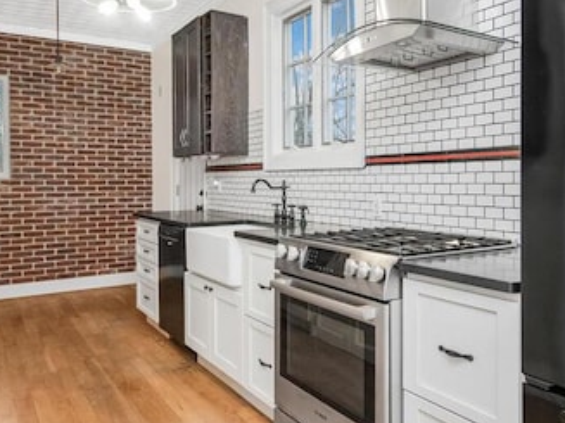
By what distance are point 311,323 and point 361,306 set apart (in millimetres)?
391

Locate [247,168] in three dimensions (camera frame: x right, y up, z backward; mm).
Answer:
(-262, 351, -4537)

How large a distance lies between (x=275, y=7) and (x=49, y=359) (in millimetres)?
2907

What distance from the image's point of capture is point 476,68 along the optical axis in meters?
2.36

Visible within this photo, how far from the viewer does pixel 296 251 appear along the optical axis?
2366 millimetres

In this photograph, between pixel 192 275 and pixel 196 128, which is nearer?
pixel 192 275

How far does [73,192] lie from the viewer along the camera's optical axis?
6.32m

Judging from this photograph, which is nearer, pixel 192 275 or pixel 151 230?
pixel 192 275

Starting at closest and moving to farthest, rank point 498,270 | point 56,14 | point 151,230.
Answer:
point 498,270, point 151,230, point 56,14

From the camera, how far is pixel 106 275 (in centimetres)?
651

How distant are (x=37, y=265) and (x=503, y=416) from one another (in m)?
5.61

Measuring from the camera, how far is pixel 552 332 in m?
1.26

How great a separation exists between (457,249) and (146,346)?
2.96 metres

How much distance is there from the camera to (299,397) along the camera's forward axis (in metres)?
2.38

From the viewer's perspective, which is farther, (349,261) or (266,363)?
(266,363)

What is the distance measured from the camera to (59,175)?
624 cm

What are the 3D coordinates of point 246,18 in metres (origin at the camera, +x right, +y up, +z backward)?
(-0.28, 1.55, -4.46)

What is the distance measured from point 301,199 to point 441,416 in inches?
86.3

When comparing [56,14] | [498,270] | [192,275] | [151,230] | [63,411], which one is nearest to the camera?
[498,270]

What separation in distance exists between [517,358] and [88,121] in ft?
18.9

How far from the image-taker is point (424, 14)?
2.14 m

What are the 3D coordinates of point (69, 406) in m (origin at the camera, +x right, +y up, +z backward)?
(-1.13, -1.05, -3.23)

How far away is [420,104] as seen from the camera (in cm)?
269
